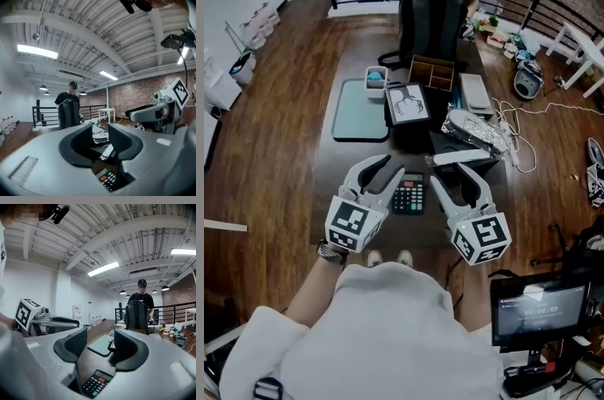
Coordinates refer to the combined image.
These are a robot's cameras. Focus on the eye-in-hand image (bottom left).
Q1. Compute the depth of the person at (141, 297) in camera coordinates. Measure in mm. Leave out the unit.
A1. 886

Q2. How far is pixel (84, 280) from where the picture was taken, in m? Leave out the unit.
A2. 3.081

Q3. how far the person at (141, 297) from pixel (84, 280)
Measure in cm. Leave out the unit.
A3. 293.1

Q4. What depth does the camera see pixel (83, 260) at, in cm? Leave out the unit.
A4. 203.0

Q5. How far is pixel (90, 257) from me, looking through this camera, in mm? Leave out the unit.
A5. 1457

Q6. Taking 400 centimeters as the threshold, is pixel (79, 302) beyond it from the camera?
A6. nope

